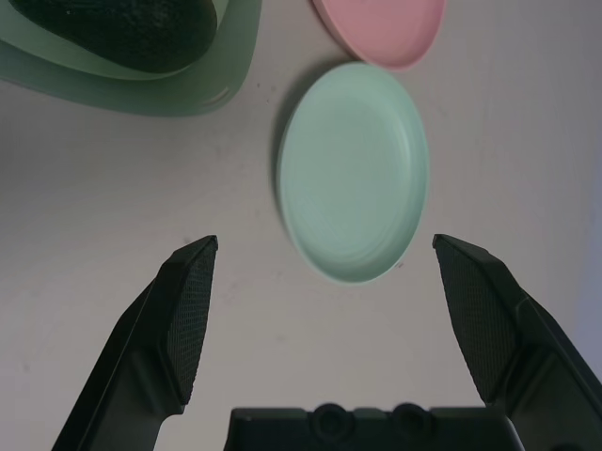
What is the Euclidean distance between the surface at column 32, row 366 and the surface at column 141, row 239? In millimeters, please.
97 millimeters or so.
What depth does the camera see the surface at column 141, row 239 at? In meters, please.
0.247 meters from the camera.
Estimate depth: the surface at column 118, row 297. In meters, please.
Approximately 0.243 meters.
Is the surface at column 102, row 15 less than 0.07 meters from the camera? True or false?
False.
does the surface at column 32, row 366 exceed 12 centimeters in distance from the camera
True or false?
True.
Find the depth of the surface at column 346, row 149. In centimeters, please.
Looks like 33.1 centimeters.
